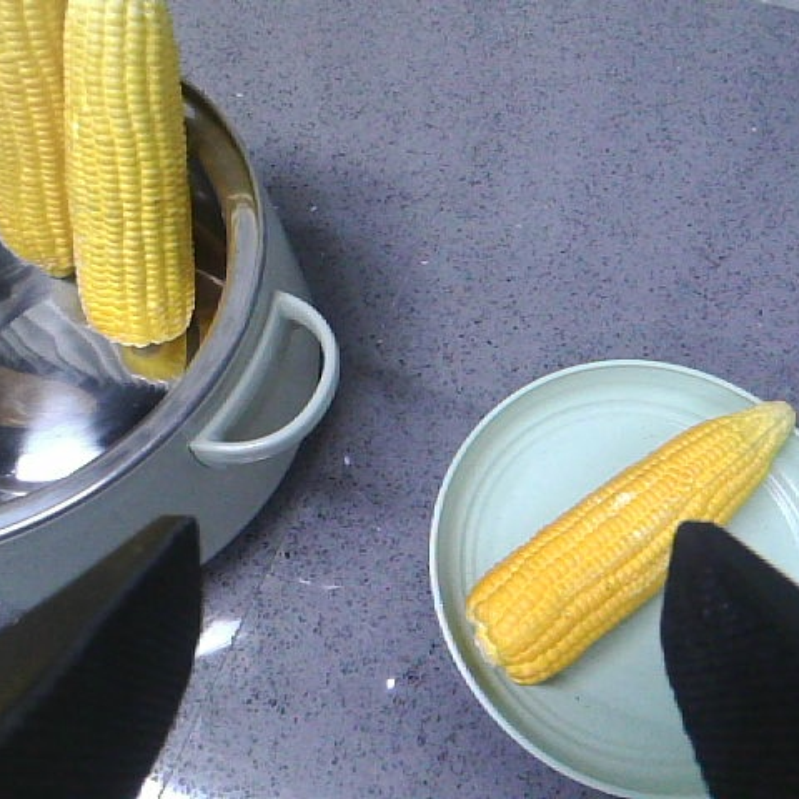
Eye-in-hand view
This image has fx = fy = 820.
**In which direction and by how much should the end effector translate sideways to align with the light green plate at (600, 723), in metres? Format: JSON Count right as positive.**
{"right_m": 0.070}

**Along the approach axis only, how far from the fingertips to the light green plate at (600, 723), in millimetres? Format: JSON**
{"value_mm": 177}

